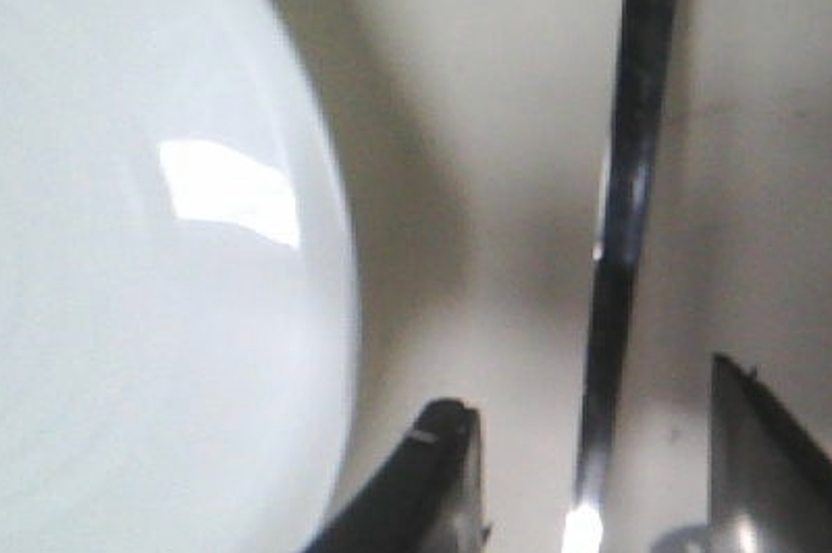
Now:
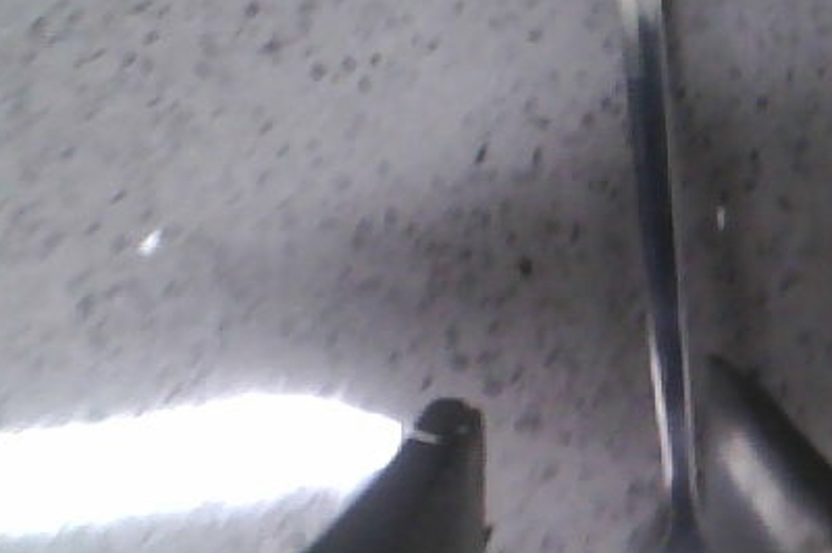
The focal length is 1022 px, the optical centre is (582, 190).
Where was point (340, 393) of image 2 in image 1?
out of view
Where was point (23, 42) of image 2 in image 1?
out of view
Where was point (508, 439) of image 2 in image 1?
out of view
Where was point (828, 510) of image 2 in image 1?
on the gripper
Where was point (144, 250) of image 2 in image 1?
out of view
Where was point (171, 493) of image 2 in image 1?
out of view
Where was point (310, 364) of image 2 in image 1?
out of view
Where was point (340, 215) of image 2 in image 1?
out of view
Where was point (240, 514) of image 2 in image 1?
out of view
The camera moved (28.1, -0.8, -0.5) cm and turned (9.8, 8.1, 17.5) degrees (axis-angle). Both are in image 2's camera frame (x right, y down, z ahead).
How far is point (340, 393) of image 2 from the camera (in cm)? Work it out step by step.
Same point in image 1: out of view, so can't triangulate
Depth by eye ≈ 17.5 cm
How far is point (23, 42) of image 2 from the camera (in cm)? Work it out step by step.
Same point in image 1: out of view, so can't triangulate
Depth by eye ≈ 17.1 cm
